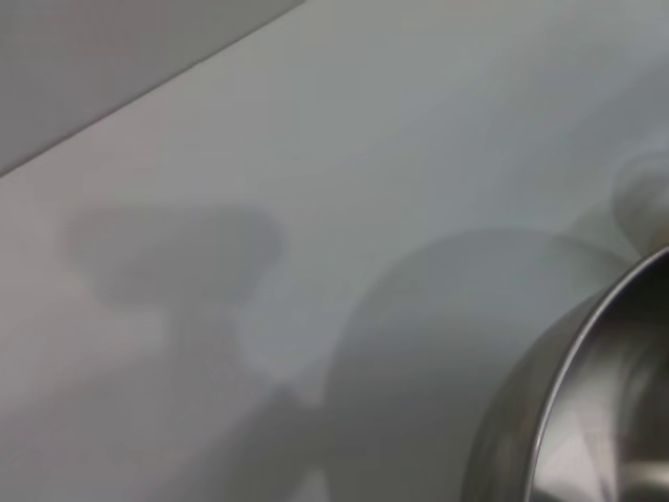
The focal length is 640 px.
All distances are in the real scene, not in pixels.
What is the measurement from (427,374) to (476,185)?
0.114 metres

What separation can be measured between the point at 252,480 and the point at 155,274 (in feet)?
0.376

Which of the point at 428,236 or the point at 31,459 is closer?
the point at 31,459

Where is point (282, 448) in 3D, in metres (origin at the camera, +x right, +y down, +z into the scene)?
(-0.021, 0.092, 0.303)

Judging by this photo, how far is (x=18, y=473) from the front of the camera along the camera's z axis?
291 millimetres

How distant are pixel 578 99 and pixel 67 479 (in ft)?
1.144

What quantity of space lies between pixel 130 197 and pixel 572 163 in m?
0.252

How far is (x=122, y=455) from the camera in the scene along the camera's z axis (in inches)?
11.71

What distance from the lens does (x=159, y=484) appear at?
0.962ft

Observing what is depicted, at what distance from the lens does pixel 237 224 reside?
345mm

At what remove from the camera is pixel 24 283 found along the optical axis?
1.068 feet

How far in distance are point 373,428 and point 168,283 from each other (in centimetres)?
12.7

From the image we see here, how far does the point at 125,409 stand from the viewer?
30.6cm

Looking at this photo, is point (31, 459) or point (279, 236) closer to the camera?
point (31, 459)

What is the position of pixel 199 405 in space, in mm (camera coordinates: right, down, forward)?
(-62, 73, 308)

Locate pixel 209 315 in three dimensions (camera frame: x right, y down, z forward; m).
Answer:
(-0.060, 0.031, 0.325)

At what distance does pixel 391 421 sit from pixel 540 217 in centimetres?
14.4

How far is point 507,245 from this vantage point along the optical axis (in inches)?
13.82

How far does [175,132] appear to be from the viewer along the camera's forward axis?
0.364 meters

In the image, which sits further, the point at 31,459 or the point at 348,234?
the point at 348,234

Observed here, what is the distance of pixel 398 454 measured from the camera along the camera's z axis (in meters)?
0.306
